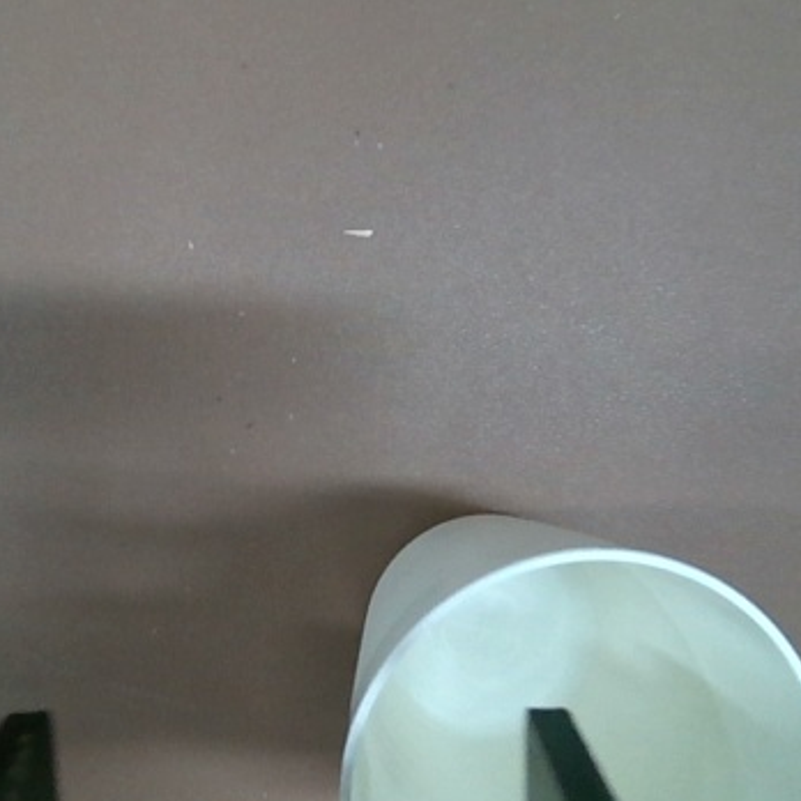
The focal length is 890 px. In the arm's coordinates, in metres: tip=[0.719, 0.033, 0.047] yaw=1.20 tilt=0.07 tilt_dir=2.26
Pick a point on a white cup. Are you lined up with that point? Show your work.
White cup: pixel (502, 615)
Where the gripper would land: (291, 647)
Gap right in the picture ≈ 0.050 m
Gap up in the picture ≈ 0.008 m
Picture right, in the arm's axes = (cos(yaw), sin(yaw)) = (cos(1.20), sin(1.20)) = (0.362, 0.932)
Picture up, in the arm's axes = (-sin(yaw), cos(yaw)) = (-0.932, 0.362)
Move = gap right · picture right + gap up · picture up = 0.050 · (0.362, 0.932) + 0.008 · (-0.932, 0.362) = (0.011, 0.049) m
Goal = tip + move = (0.719, 0.033) + (0.011, 0.049) = (0.730, 0.082) m
Length of the move = √(0.011² + 0.049²) = 0.050 m
Lined up (within 0.02 m)? 0.050 ≥ 0.02, so no
